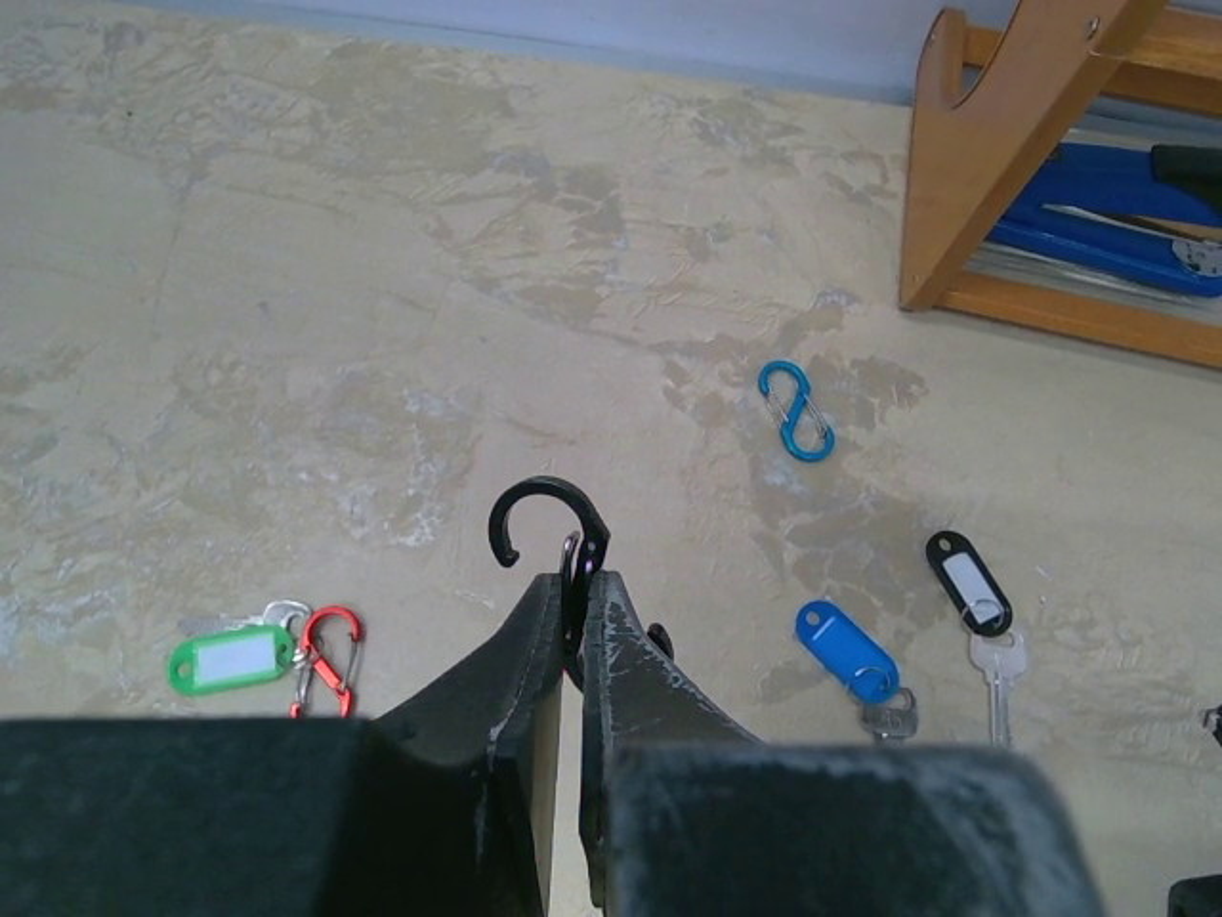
Q: Is the green tag too wide to fit in the gripper, which opens to 1 centimetre? True or false?
A: True.
Q: State whether the red hook at x=316, y=663 lies to the right or left of the blue S-shaped hook at x=787, y=419 as seen in the image.
A: Left.
Q: Can you tell me if the blue S-shaped hook at x=787, y=419 is right or left of the green tag in this shot?
A: Right.
Q: With the blue S-shaped hook at x=787, y=419 as the reference, is the green tag down or up on screen?
A: Down.
